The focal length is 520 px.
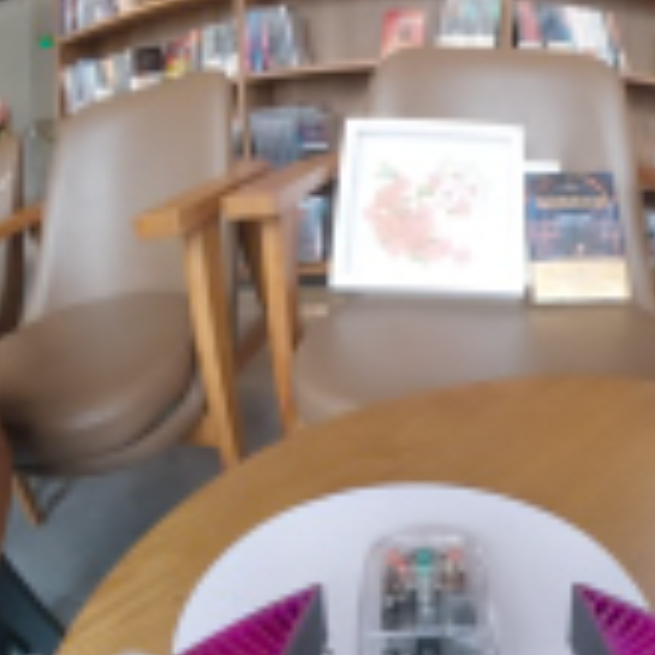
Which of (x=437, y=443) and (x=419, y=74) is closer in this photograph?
(x=437, y=443)

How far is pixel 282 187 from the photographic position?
65.8 centimetres

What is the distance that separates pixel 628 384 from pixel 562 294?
1.291 feet

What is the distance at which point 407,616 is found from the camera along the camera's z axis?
7.66 inches

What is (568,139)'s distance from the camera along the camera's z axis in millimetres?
791

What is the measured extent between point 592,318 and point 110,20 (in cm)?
201.1

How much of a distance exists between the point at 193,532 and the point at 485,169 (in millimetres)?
712

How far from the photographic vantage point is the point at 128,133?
966 mm

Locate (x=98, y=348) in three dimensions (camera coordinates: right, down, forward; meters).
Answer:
(-0.373, 0.021, 0.780)

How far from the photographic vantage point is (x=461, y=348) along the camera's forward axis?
635mm

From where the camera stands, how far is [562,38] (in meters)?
1.396

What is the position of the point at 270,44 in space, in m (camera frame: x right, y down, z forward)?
(-0.257, -1.005, 1.656)

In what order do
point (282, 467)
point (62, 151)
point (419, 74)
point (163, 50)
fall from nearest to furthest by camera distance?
1. point (282, 467)
2. point (419, 74)
3. point (62, 151)
4. point (163, 50)

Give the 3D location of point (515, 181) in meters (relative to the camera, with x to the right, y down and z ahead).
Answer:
(0.288, -0.242, 0.779)

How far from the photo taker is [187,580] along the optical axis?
0.847 feet

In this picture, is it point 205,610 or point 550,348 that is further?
point 550,348

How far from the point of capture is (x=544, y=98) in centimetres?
80.0

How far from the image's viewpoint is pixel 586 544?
23.8 centimetres

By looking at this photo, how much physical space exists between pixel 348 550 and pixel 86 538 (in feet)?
3.258

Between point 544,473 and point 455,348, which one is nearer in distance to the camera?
point 544,473

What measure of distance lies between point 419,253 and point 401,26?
1.371 metres

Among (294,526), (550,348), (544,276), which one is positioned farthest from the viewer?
(544,276)

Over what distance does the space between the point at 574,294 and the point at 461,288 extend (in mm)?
175
